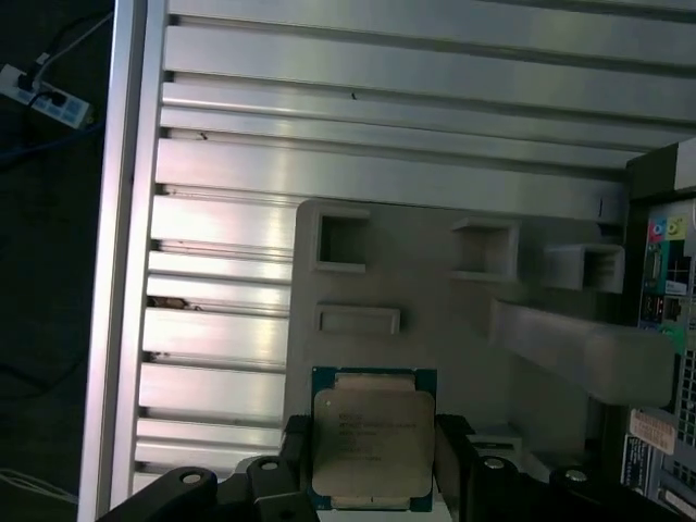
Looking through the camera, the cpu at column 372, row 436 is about 14.9 centimetres away.
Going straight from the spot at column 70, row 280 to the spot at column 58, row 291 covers 4.4 centimetres.
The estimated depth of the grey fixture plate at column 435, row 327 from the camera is 30.1 centimetres.
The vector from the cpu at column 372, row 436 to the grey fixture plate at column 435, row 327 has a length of 16.3 centimetres.
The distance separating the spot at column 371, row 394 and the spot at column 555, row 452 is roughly 22.8 centimetres.
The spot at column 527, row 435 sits 30.6 centimetres from the camera.
